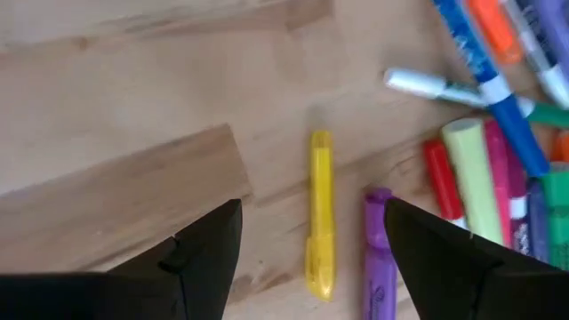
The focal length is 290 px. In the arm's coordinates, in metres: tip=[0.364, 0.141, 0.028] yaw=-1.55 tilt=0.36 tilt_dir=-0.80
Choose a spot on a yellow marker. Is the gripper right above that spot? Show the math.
Yellow marker: pixel (321, 213)
Where the gripper would land: (292, 188)
Offset right in the image ≈ 0.014 m
Offset up in the image ≈ -0.013 m
Image right, in the arm's axes = (cos(yaw), sin(yaw)) = (cos(-1.55), sin(-1.55)) = (0.021, -1.000)
Image up, in the arm's axes = (-sin(yaw), cos(yaw)) = (1.000, 0.021)
Move = offset right * image right + offset up * image up = 0.014 * (0.021, -1.000) + (-0.013) * (1.000, 0.021) = (-0.013, -0.014) m
Goal = tip + move = (0.364, 0.141) + (-0.013, -0.014) = (0.351, 0.127) m
Length of the move = sqrt((-0.013)^2 + (-0.014)^2) = 0.019 m
Lined up (within 0.02 m)? 0.019 < 0.02, so yes
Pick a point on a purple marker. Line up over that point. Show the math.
Purple marker: pixel (379, 253)
Where the gripper would land: (292, 188)
Offset right in the image ≈ 0.044 m
Offset up in the image ≈ -0.036 m
Image right, in the arm's axes = (cos(yaw), sin(yaw)) = (cos(-1.55), sin(-1.55)) = (0.021, -1.000)
Image up, in the arm's axes = (-sin(yaw), cos(yaw)) = (1.000, 0.021)
Move = offset right * image right + offset up * image up = 0.044 * (0.021, -1.000) + (-0.036) * (1.000, 0.021) = (-0.035, -0.045) m
Goal = tip + move = (0.364, 0.141) + (-0.035, -0.045) = (0.329, 0.096) m
Length of the move = sqrt((-0.035)^2 + (-0.045)^2) = 0.057 m
Lined up already (within 0.02 m)? 0.057 >= 0.02, so no
